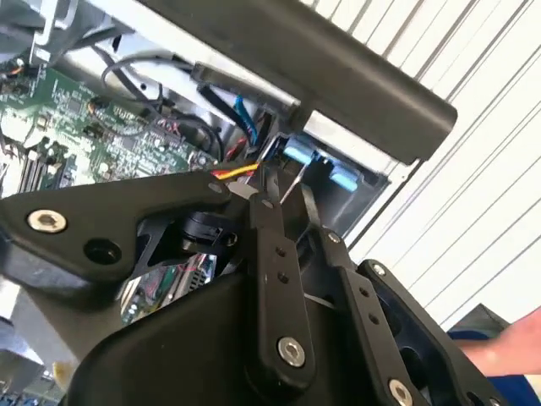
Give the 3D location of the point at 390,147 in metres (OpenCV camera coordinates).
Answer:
(0.063, -0.029, 0.174)

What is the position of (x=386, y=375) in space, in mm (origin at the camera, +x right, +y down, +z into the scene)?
(24, 35, 67)

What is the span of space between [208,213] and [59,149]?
315mm

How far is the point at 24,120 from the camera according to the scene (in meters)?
0.331

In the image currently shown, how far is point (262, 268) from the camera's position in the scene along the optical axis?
0.082 m

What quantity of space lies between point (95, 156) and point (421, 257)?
39.2 cm

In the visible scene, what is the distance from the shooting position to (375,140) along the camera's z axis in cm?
17.3

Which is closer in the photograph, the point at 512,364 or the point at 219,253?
the point at 219,253

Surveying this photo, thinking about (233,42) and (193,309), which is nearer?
(193,309)

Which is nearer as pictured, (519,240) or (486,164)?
(486,164)

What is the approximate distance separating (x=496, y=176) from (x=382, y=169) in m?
0.258

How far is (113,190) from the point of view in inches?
3.31

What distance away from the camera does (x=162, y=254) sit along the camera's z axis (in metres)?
0.101

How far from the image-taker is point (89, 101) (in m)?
0.317

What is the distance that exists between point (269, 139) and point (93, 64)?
22.6 cm

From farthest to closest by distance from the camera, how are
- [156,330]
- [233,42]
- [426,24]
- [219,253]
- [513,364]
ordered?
[513,364]
[426,24]
[233,42]
[219,253]
[156,330]

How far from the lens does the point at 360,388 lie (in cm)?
6.7

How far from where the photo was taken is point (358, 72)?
0.161m

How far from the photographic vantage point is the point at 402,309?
10.1 centimetres

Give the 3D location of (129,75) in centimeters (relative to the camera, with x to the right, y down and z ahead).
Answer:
(-13.4, -12.2, 31.8)

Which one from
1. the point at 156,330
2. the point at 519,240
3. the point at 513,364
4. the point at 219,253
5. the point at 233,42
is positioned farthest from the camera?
the point at 513,364

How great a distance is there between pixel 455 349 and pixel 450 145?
308 millimetres

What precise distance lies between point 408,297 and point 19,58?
1.231 feet
